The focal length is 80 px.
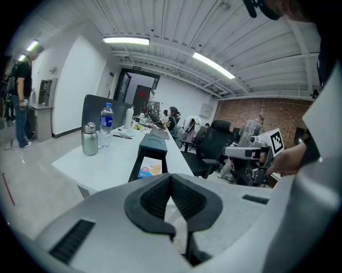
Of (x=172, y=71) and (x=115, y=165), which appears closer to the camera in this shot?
(x=115, y=165)

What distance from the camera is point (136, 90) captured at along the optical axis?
3419 mm

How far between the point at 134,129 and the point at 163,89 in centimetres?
330.1

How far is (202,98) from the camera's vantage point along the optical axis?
3696 millimetres

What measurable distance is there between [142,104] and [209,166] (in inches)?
149.23

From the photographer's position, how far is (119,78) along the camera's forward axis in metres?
2.822

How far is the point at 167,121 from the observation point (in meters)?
1.371

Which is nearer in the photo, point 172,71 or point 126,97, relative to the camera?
point 172,71

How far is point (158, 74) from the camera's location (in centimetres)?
314.8

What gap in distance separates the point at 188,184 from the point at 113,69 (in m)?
4.060

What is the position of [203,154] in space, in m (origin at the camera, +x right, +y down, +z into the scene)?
(0.513, 0.311, 1.200)

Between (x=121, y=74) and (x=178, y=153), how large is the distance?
168.89 inches

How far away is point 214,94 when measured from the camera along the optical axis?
335.6 centimetres

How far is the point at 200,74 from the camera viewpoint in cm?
241.0

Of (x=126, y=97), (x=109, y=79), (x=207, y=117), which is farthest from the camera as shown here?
(x=207, y=117)

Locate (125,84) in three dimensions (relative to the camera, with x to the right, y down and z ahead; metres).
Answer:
(-2.193, -2.462, 3.235)

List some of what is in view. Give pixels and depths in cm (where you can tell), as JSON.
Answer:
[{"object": "person", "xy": [21, 101]}, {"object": "bandage box", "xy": [149, 168], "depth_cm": 30.1}]

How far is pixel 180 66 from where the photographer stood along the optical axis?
7.459 ft
